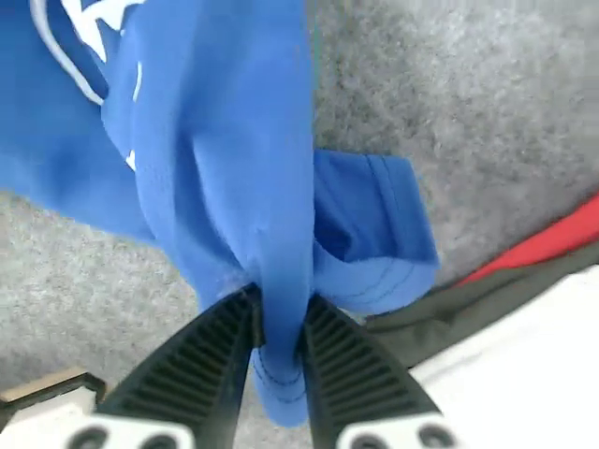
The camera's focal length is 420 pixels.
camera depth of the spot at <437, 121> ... 21cm
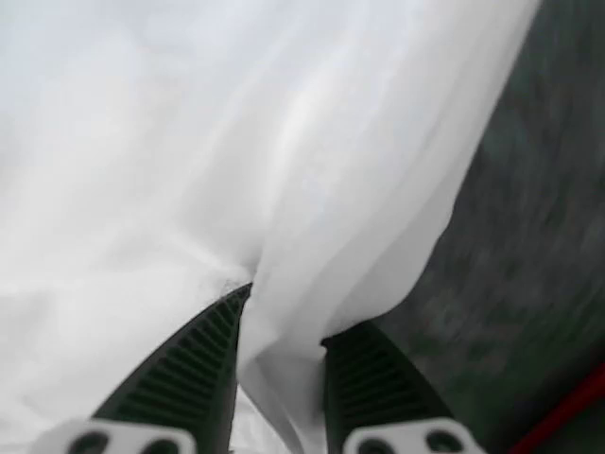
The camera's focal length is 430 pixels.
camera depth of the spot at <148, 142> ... 12cm
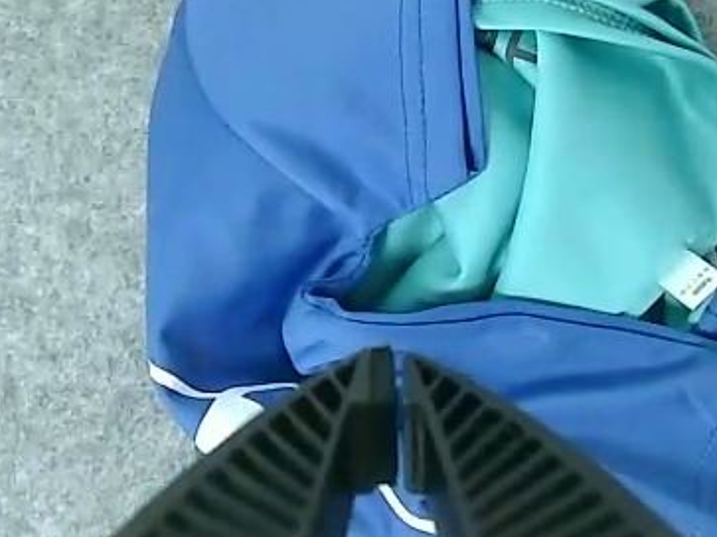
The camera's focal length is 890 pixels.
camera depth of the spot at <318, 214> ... 27cm
